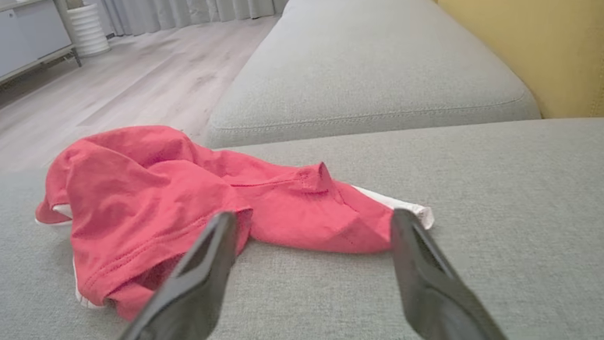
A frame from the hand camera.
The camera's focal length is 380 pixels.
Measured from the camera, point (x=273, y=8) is 357cm away.
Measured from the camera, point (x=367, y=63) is 70cm away.
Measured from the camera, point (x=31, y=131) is 180cm away.
